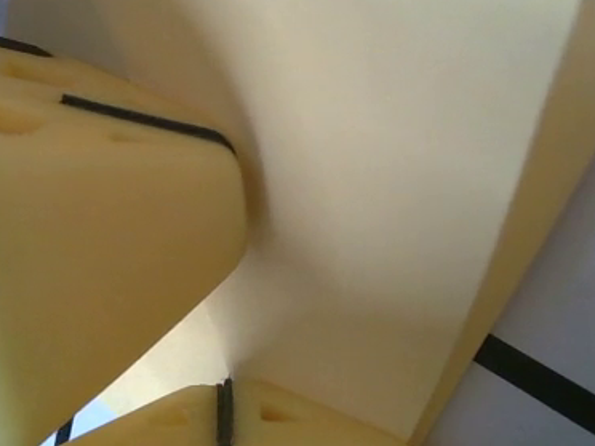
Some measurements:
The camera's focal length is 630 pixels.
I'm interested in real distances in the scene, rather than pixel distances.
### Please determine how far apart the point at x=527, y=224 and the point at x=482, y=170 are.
About 0.007m

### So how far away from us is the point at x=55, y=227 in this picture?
About 0.058m

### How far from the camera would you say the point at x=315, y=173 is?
About 0.077m

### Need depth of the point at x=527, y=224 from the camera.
About 0.067m

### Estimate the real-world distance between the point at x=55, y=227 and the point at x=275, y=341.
About 0.040m

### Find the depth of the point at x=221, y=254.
About 0.078m

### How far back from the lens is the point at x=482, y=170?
About 0.067m

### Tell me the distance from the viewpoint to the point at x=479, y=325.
About 0.073m

